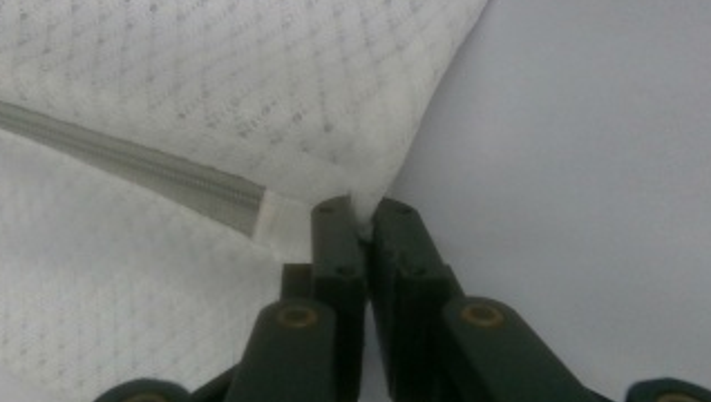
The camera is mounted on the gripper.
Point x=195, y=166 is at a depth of 12.0 cm.
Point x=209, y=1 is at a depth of 11.6 cm.
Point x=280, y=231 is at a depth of 11.8 cm.
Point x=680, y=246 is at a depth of 12.8 cm.
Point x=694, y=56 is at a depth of 12.2 cm.
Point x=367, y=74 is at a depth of 10.7 cm.
